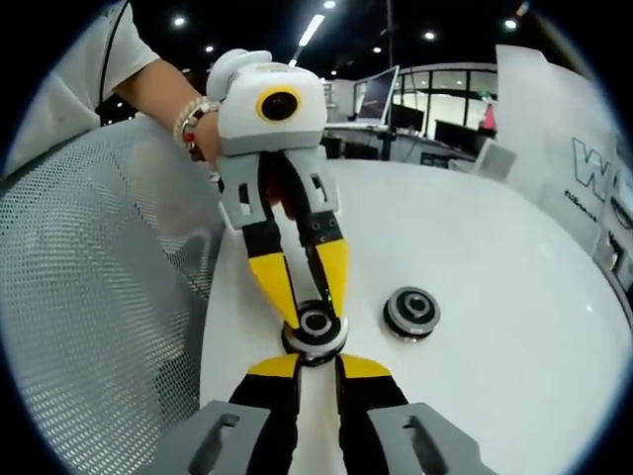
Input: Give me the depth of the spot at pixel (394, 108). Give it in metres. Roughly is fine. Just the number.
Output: 2.02
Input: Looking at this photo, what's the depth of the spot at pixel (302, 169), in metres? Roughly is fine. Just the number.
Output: 0.14
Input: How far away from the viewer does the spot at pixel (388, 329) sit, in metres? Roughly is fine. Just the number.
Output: 0.14
